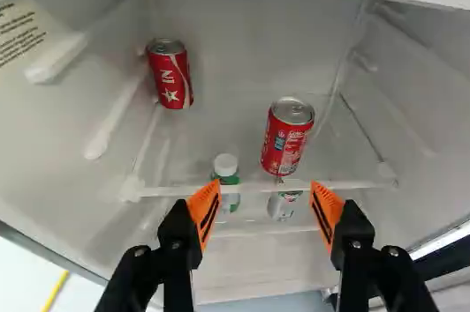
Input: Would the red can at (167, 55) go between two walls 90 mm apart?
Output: yes
